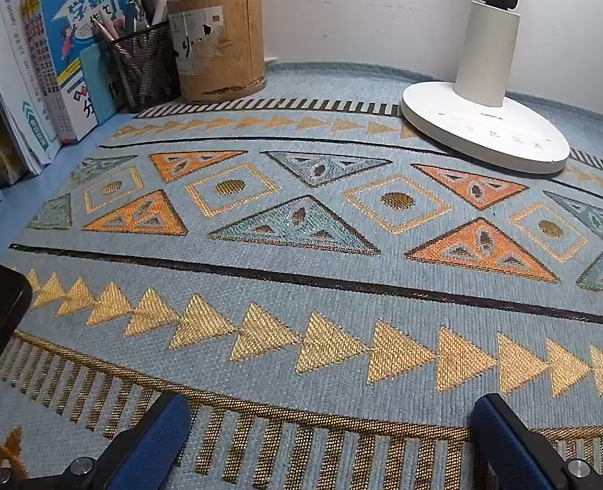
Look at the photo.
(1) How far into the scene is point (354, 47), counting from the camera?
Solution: Depth: 33.1 centimeters.
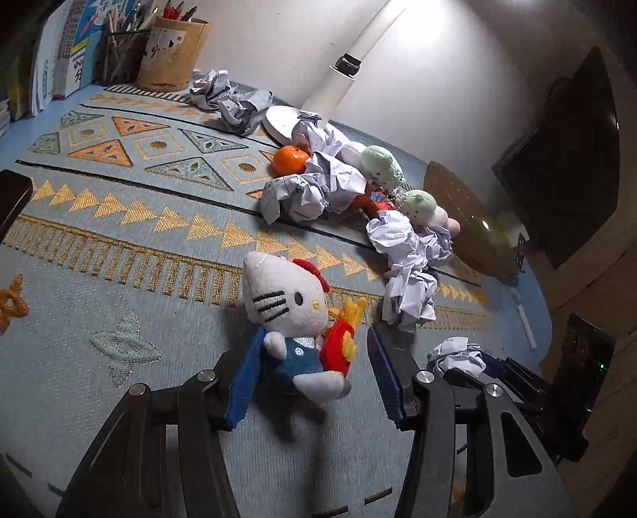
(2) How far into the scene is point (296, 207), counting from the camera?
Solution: Depth: 19.6 centimeters.
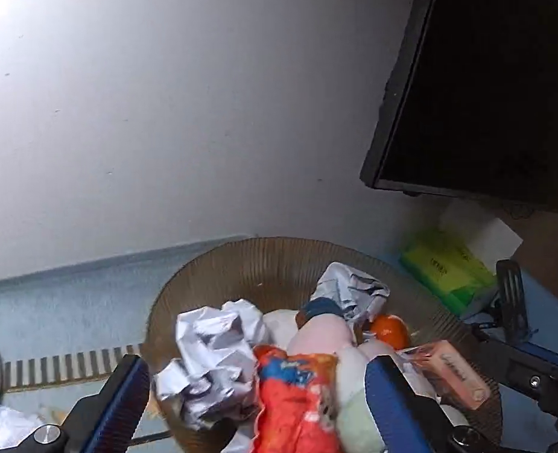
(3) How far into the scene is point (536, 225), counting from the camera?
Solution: Depth: 78.5 centimeters.
